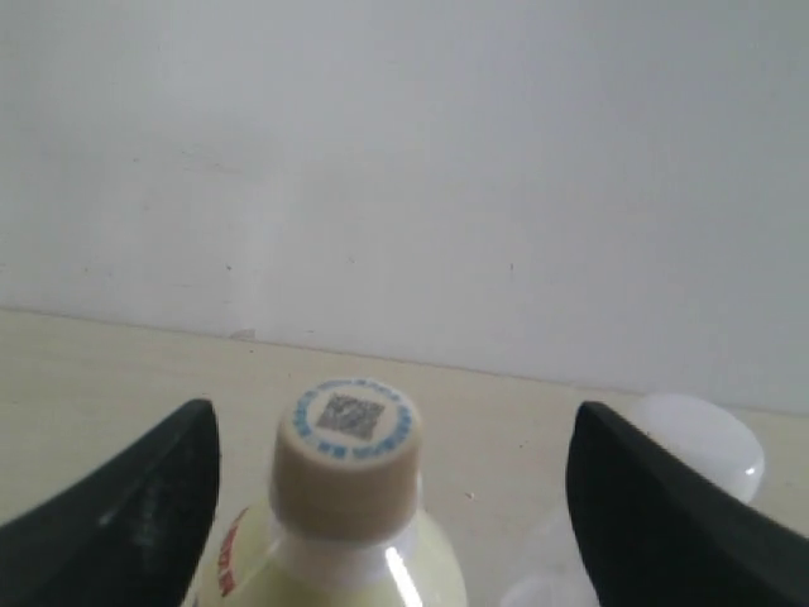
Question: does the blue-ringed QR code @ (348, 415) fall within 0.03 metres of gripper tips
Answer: Yep

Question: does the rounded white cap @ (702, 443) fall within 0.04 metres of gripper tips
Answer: Nope

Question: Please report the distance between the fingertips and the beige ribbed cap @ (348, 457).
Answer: 0.4 inches from the fingertips.

